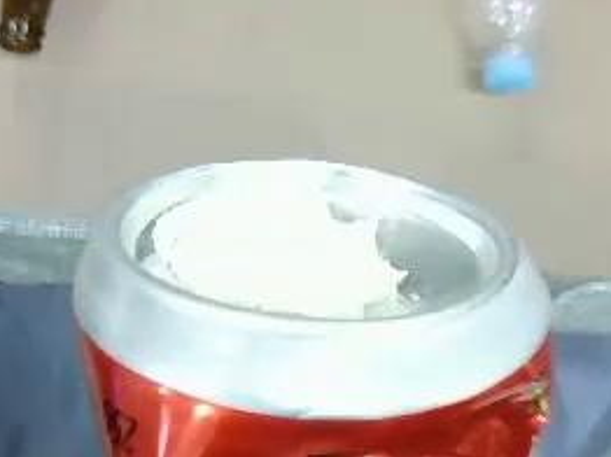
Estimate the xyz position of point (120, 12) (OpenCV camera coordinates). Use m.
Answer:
(-0.094, -0.112, 0.417)

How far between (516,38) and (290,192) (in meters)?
0.397

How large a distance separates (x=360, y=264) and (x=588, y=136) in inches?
16.49

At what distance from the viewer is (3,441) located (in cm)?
37.2

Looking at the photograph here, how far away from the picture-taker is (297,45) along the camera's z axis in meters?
0.443

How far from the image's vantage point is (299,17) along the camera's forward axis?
0.448m

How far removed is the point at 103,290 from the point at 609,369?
43.1 cm

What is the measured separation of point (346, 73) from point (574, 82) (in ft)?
0.505

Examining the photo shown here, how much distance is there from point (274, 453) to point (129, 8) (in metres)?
0.366

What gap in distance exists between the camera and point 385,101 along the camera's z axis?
17.92 inches

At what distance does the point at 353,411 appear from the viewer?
0.091m

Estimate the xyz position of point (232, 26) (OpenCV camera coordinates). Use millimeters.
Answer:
(-37, -106, 431)

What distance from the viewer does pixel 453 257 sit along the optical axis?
120 mm

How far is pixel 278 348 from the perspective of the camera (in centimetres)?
9.1

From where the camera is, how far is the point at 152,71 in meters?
0.417

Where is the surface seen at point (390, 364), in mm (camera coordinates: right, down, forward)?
(10, 15, 92)

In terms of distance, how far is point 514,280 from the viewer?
10.6 cm
